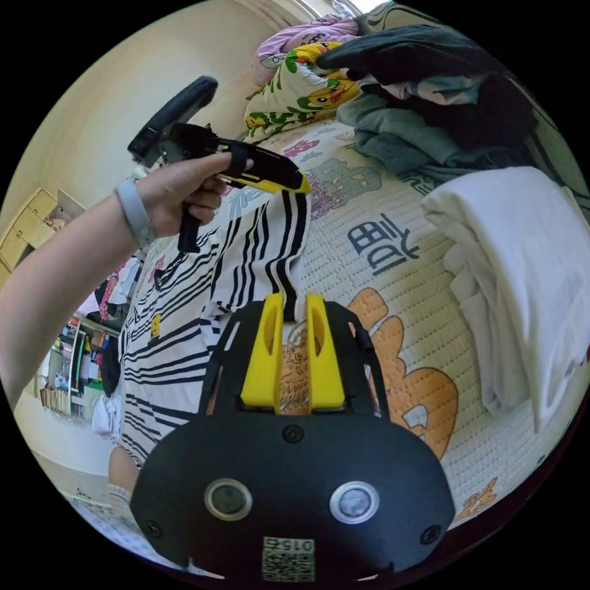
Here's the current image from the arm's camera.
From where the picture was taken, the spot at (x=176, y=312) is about 30.2 centimetres away.
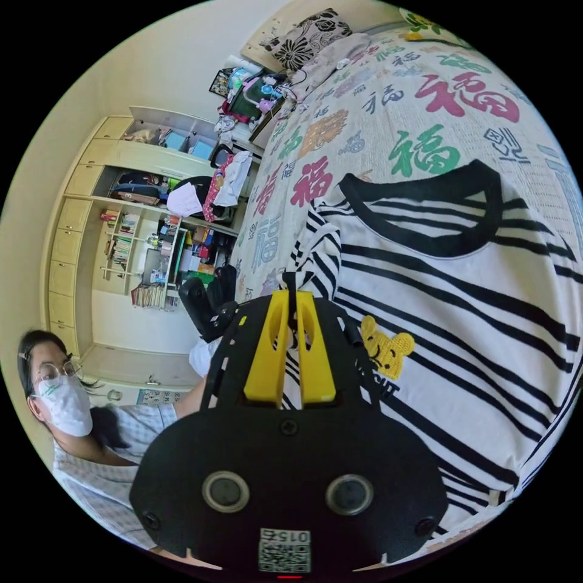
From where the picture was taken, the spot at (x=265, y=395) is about 6.0 centimetres away.
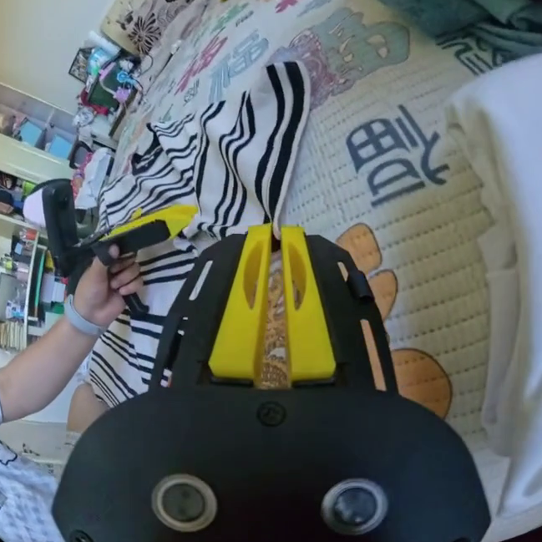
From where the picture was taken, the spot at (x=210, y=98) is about 31.7 centimetres away.
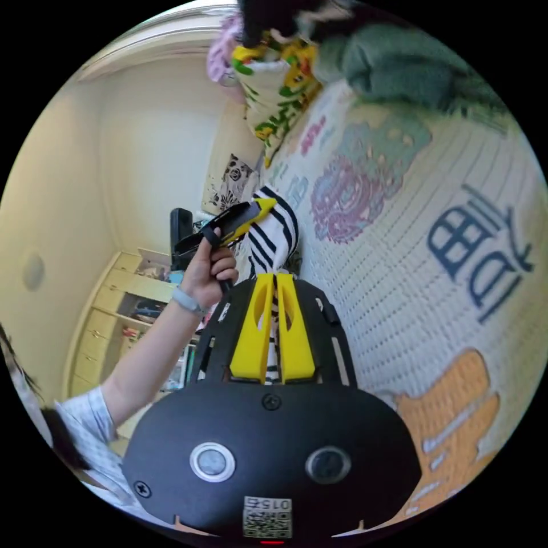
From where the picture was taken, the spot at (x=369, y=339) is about 10.3 centimetres away.
